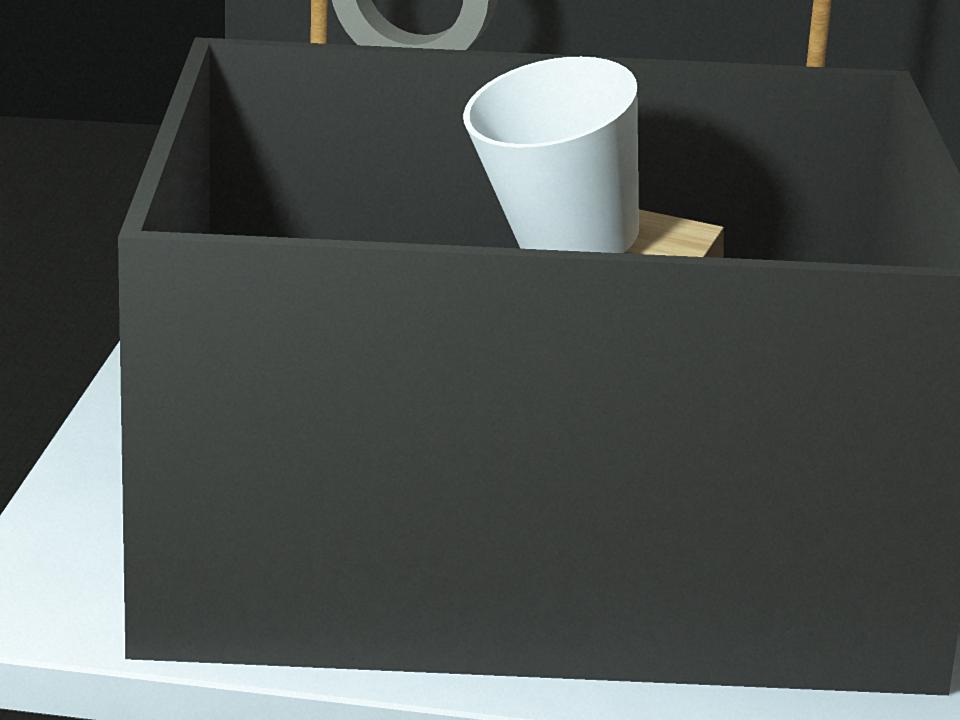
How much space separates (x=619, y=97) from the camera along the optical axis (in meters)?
1.244

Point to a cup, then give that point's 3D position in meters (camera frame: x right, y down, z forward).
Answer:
(570, 172), at (0.045, -0.093, 1.200)

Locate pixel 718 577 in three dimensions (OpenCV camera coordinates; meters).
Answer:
(0.113, 0.103, 1.148)

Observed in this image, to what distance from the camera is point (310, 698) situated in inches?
45.23

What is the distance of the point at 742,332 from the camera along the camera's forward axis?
43.09 inches

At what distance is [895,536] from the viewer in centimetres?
113.8

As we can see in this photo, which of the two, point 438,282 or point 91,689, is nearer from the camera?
point 438,282

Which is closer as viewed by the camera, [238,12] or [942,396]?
[942,396]

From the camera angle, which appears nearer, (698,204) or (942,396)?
(942,396)

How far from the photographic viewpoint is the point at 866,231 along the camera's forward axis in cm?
138.6

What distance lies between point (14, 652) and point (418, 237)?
359 mm

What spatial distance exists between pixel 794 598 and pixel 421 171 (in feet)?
1.187

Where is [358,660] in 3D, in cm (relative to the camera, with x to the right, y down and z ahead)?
(-5.9, 14.5, 116.8)

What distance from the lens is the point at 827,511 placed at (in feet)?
3.715

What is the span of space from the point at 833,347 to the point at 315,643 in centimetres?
28.7

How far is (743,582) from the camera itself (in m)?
1.149

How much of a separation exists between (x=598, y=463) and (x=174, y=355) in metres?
0.202

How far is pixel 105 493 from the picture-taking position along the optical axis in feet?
4.335
